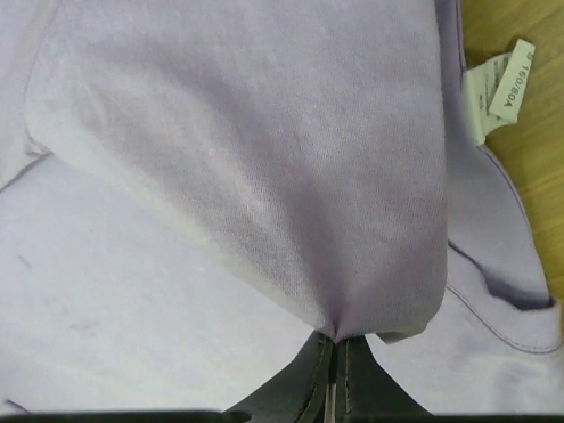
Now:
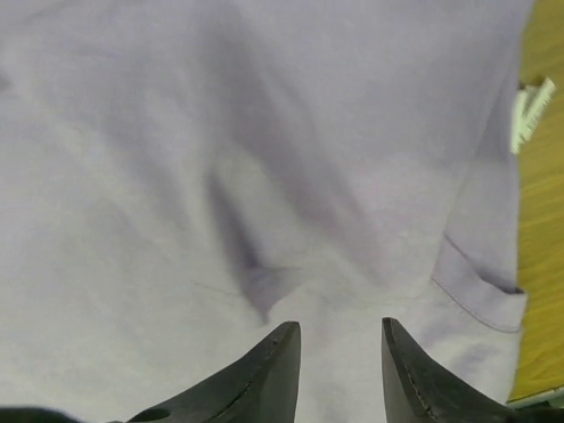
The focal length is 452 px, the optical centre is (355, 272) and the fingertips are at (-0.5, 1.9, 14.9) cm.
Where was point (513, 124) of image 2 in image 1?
[472, 105]
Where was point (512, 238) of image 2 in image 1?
[526, 244]
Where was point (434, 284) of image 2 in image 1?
[449, 296]
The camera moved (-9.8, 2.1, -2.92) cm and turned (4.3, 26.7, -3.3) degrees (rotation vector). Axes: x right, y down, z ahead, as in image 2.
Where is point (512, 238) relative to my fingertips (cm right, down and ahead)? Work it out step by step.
Same point in image 1: (526, 244)
Lens distortion: small
Corrected for the turn = (526, 244) rotated by (-4.3, -26.7, 3.3) degrees = (308, 283)
Parallax in x = 308 - 512 = -204 px
Pixels from centre = 308 - 355 = -47 px
Depth = (focal length * move right - pixels from centre * move ahead) / parallax = (452 * (-9.8) - (-47) * (-2.92)) / (-204) = (-4429.6 - 137.24) / (-204) = -4566.84 / (-204) = 22.4 cm
Right of the camera = (x - centre x) * depth / focal length = (512 - 355) * 22.4 / 452 = 7.8 cm
Down from the camera = (y - centre y) * depth / focal length = (238 - 272) * 22.4 / 452 = -1.7 cm
From the fingertips = (right, down, depth) - fingertips = (7.8, -1.7, 22.4) - (-0.5, 1.9, 14.9) = (8.3, -3.6, 7.5) cm
Is that point where the fingertips would close? no
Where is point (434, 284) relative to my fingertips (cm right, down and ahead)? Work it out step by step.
Same point in image 1: (449, 296)
Lens distortion: small
Corrected for the turn = (449, 296) rotated by (-4.3, -26.7, 3.3) degrees = (232, 331)
Parallax in x = 232 - 434 = -202 px
Pixels from centre = 232 - 355 = -123 px
Depth = (focal length * move right - pixels from centre * move ahead) / parallax = (452 * (-9.8) - (-123) * (-2.92)) / (-202) = (-4429.6 - 359.16) / (-202) = -4788.76 / (-202) = 23.7 cm
Right of the camera = (x - centre x) * depth / focal length = (434 - 355) * 23.7 / 452 = 4.1 cm
Down from the camera = (y - centre y) * depth / focal length = (284 - 272) * 23.7 / 452 = 0.6 cm
From the fingertips = (right, down, depth) - fingertips = (4.1, 0.6, 23.7) - (-0.5, 1.9, 14.9) = (4.6, -1.3, 8.8) cm
Is that point where the fingertips would close? no
